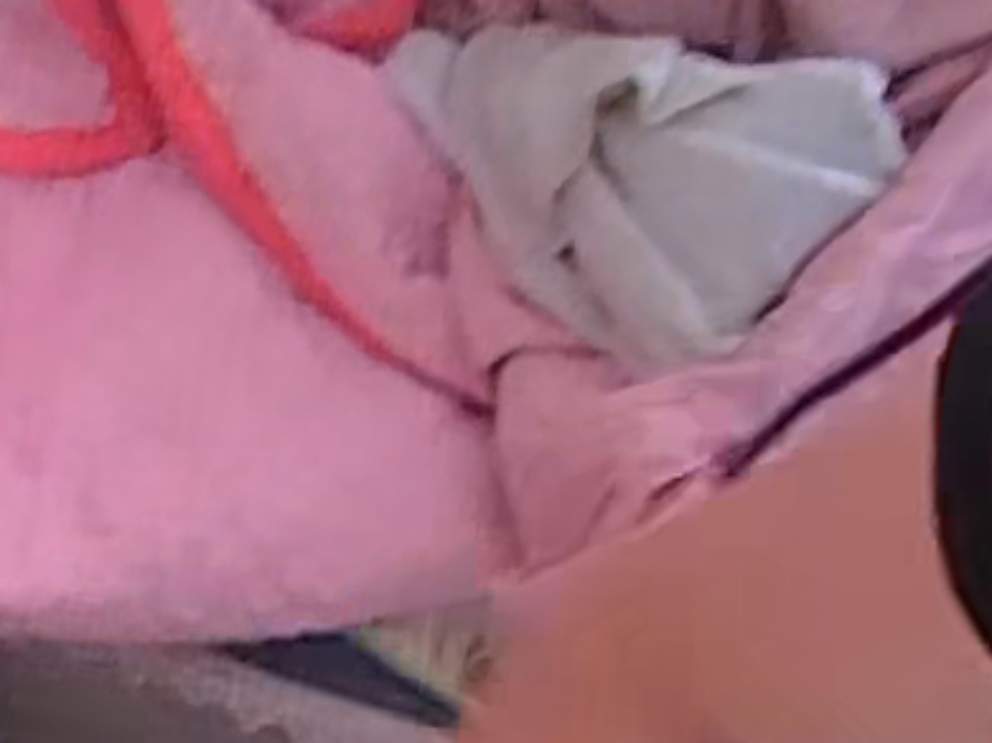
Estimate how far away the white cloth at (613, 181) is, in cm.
76.4
